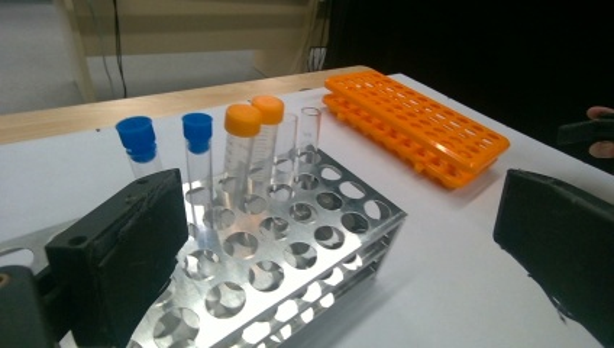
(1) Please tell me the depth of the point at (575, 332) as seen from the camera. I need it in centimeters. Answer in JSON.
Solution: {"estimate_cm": 25.5}
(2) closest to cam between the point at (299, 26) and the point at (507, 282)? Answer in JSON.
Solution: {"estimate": "point at (507, 282)"}
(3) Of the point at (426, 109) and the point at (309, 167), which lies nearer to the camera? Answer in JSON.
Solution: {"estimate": "point at (309, 167)"}
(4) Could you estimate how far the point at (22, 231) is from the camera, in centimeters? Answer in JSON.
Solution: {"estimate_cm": 23.5}
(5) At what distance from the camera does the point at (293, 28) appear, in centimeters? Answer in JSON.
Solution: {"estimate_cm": 181.0}
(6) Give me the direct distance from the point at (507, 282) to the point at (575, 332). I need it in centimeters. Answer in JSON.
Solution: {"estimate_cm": 5.6}
